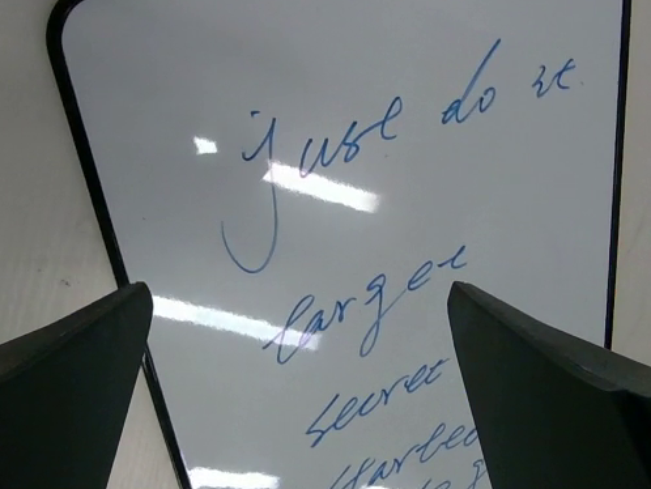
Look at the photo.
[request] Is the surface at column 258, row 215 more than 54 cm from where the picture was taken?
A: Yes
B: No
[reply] B
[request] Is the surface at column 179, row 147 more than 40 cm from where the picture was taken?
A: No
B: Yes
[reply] A
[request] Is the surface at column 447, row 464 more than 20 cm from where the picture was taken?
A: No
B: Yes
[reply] B
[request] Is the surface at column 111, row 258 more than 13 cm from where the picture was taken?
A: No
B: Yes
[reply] B
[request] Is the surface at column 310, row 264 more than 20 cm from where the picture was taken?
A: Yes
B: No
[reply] A
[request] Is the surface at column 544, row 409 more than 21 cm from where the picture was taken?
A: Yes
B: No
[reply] B
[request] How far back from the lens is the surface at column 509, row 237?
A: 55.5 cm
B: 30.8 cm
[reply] B
